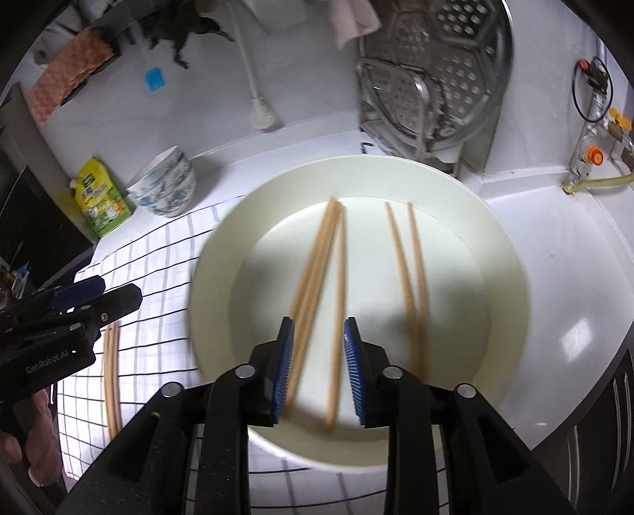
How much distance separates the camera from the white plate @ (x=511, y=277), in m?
0.167 metres
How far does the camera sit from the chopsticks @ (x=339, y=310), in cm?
22.0 centimetres
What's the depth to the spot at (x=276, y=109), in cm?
38.6 centimetres
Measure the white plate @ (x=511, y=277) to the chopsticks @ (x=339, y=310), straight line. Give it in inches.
6.5 inches
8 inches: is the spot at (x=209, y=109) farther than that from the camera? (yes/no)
yes
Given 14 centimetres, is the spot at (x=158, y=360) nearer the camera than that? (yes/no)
no
